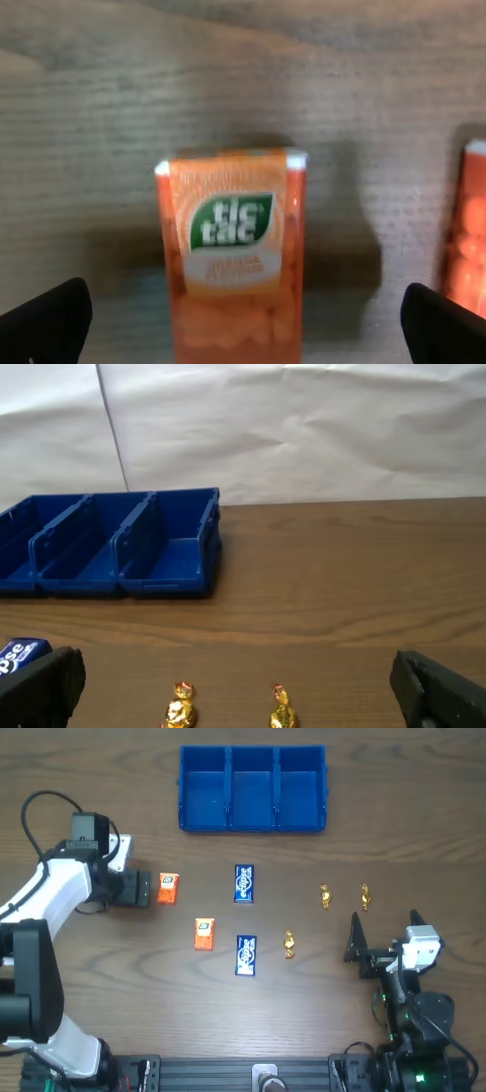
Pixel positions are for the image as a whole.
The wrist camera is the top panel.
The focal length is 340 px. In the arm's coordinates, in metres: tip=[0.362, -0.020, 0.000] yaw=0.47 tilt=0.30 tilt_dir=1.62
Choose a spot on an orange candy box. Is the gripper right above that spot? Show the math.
Orange candy box: at (229, 262)
Where the gripper would land: (239, 302)
Offset right in the image ~ -0.003 m
Offset up in the image ~ 0.015 m
Image right, in the arm's axes = (cos(yaw), sin(yaw)) = (cos(0.47), sin(0.47)) = (0.892, 0.453)
Image up, in the arm's axes = (-sin(yaw), cos(yaw)) = (-0.453, 0.892)
Move = offset right * image right + offset up * image up = -0.003 * (0.892, 0.453) + 0.015 * (-0.453, 0.892) = (-0.009, 0.012) m
Goal = tip + move = (0.362, -0.020) + (-0.009, 0.012) = (0.353, -0.008) m
Distance to move = sqrt((-0.009)**2 + 0.012**2) = 0.015 m
Lined up (within 0.02 m)? 0.015 < 0.02, so yes
